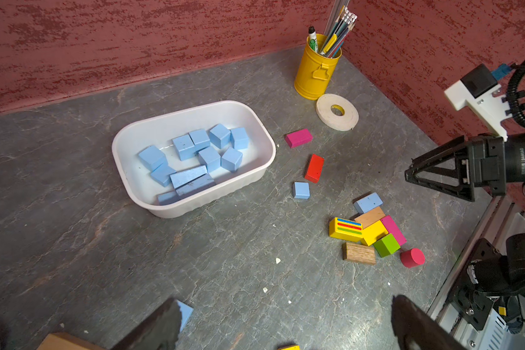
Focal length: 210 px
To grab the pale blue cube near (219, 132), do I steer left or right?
left
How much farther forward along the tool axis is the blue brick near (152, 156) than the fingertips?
29.1 centimeters
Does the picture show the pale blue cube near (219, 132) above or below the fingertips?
above
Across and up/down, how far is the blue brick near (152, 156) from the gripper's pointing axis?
left 23.2 centimeters, then down 3.7 centimeters
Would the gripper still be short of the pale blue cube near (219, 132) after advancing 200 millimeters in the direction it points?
yes
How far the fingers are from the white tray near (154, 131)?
39.5 centimeters
